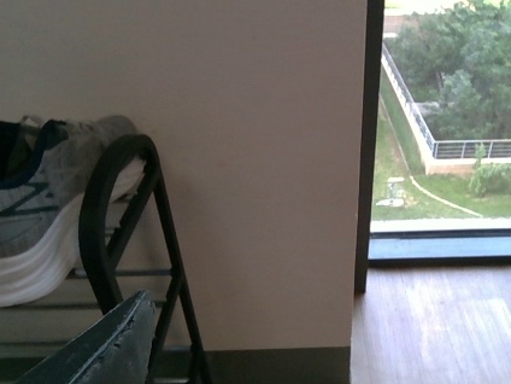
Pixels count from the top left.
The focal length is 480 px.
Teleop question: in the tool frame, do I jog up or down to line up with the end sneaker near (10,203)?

down

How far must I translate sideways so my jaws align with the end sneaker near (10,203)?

left by 23.7 cm

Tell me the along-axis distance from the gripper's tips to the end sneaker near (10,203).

23.2 cm

